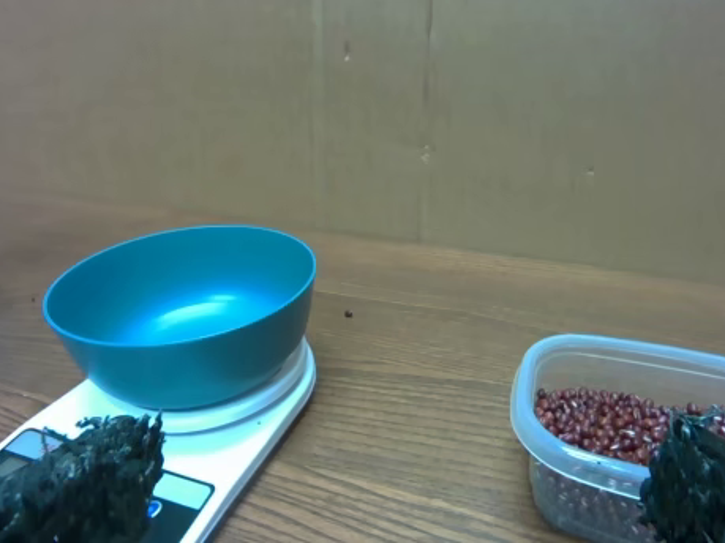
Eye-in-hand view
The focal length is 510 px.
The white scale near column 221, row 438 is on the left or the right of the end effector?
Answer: left
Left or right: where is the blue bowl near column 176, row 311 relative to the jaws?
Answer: left
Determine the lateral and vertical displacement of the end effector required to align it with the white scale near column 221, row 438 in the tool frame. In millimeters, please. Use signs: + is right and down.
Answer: (-118, 160)
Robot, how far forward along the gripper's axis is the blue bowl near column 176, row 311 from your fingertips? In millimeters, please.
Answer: 271
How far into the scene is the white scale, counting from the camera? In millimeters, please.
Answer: 313
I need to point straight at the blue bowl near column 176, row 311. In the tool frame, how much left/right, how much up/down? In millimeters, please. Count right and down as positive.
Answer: (-186, 133)
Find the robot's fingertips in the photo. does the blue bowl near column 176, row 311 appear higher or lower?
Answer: higher
